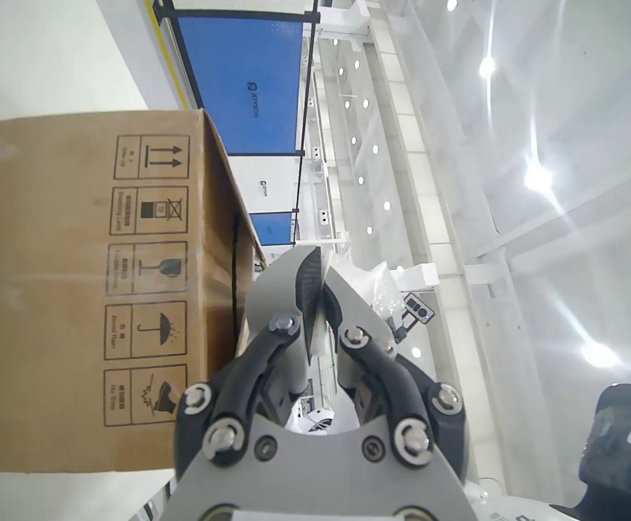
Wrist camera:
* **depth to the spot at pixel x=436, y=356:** 537 centimetres
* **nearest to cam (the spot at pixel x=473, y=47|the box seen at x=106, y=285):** The box seen at x=106, y=285
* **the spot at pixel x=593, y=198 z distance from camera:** 303 centimetres
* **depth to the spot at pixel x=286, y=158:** 316 centimetres
